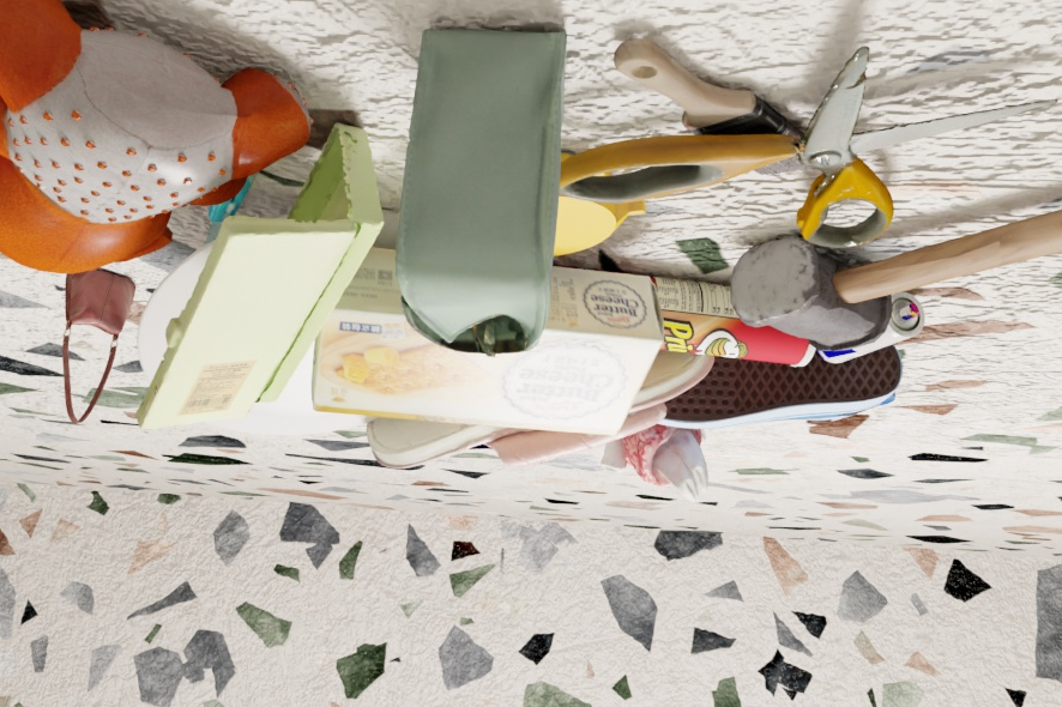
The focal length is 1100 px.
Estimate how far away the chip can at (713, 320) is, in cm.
75.9
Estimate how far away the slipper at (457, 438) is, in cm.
83.7
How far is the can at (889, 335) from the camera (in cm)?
79.2
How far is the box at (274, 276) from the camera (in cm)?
59.5
